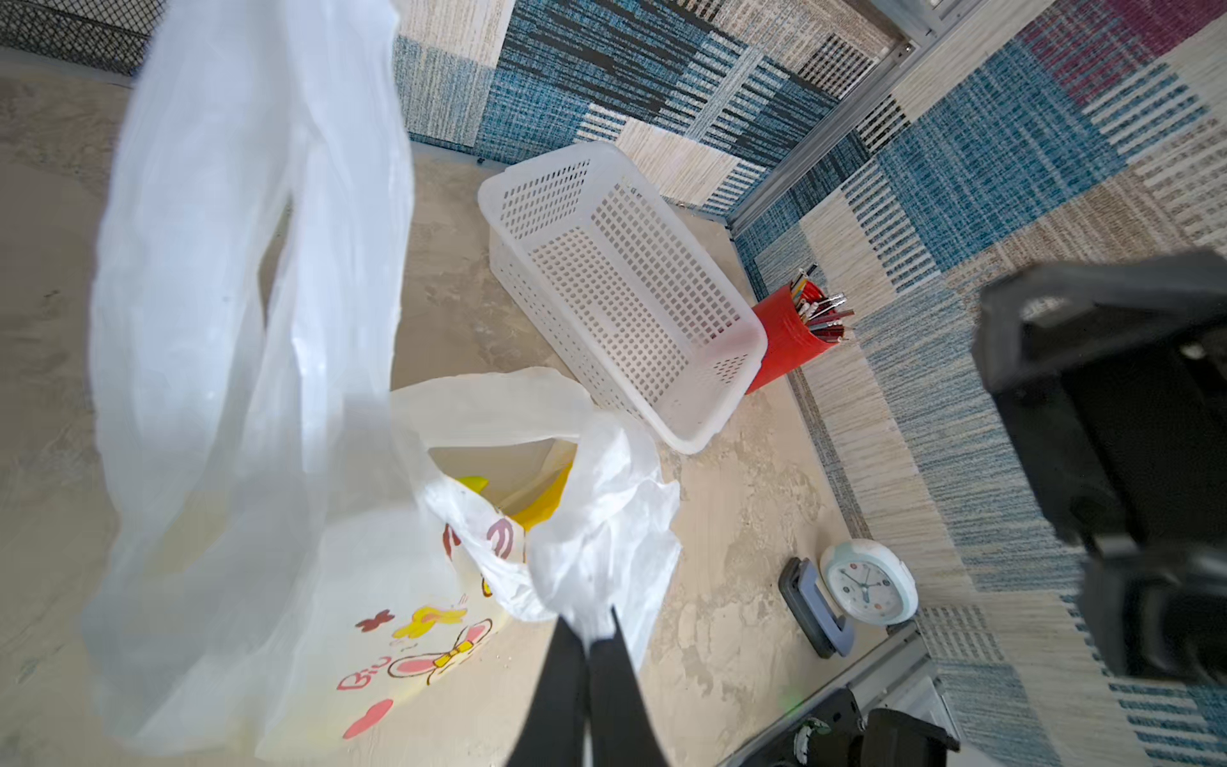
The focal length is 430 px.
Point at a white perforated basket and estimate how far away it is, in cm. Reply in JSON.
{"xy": [598, 262], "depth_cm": 64.5}
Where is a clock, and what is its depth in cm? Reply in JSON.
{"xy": [871, 584], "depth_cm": 57.8}
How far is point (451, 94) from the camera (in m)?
0.55
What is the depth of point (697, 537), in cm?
53.5
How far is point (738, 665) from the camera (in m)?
0.49
